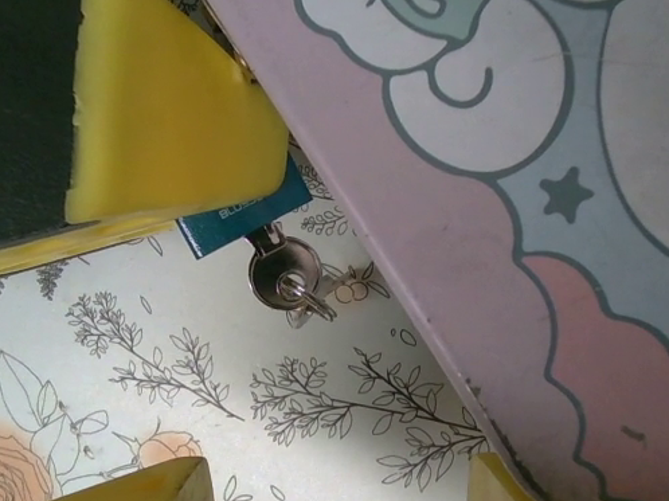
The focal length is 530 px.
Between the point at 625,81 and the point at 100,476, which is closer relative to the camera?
the point at 625,81

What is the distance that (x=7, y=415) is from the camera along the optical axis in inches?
5.97

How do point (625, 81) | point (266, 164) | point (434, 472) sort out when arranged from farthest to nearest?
point (434, 472) → point (266, 164) → point (625, 81)

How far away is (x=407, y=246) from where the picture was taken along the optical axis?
6.4 centimetres

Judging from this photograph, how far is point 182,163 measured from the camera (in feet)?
0.247

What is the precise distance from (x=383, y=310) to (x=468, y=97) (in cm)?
8.3

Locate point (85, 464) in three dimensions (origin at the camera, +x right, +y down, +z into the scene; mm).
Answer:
(-72, 62, 147)

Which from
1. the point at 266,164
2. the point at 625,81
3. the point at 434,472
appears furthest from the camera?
the point at 434,472

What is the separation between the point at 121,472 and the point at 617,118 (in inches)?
5.86

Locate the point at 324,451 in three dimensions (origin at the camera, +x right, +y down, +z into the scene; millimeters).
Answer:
(-3, 54, 138)

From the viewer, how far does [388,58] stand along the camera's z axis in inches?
2.51

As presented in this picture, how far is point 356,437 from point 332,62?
0.336ft

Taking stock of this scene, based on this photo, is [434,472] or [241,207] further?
[434,472]

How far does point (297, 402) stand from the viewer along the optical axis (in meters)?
0.140

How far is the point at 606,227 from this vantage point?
0.059m

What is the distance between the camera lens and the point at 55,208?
0.065 meters

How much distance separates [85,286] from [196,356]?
39 millimetres

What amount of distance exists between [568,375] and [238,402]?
10.2cm

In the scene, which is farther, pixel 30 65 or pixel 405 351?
pixel 405 351

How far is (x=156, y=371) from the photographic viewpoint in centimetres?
14.6

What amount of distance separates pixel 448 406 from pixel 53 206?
105mm

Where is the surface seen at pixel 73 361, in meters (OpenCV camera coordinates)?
(-0.076, 0.032, 0.150)

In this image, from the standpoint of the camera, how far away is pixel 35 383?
5.94 inches
